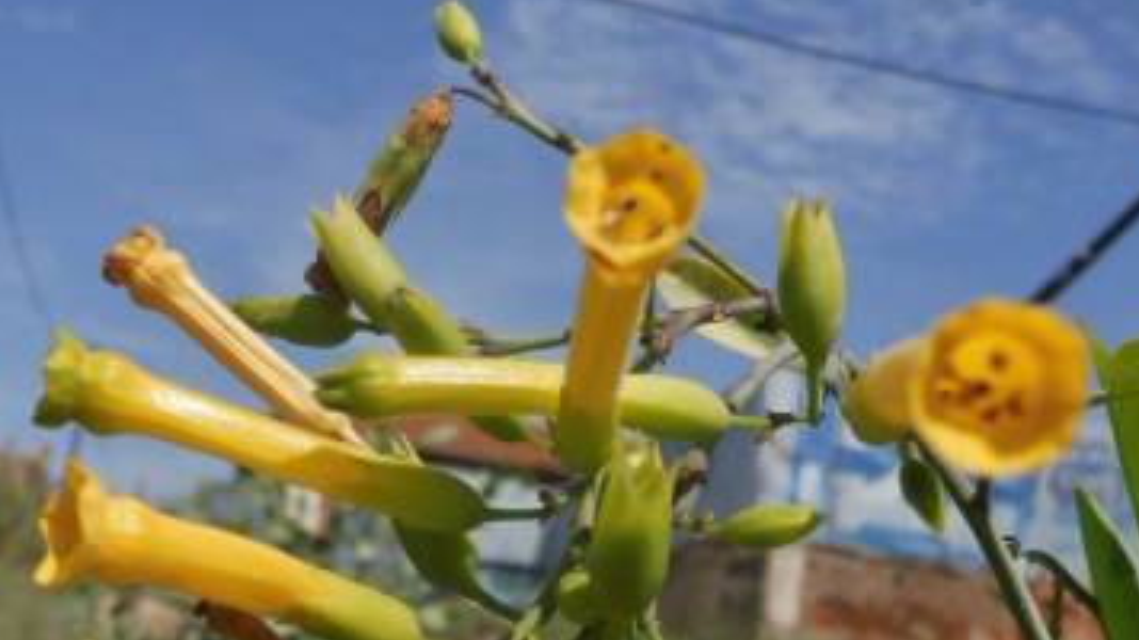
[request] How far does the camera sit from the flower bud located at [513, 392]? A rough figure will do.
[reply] 10 inches.
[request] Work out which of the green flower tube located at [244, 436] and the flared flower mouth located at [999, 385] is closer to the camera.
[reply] The flared flower mouth.
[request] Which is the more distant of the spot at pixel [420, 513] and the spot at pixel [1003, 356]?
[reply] The spot at pixel [420, 513].
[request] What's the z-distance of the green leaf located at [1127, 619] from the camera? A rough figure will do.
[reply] 11 inches.
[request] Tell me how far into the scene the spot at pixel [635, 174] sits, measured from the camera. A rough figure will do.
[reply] 9 inches.
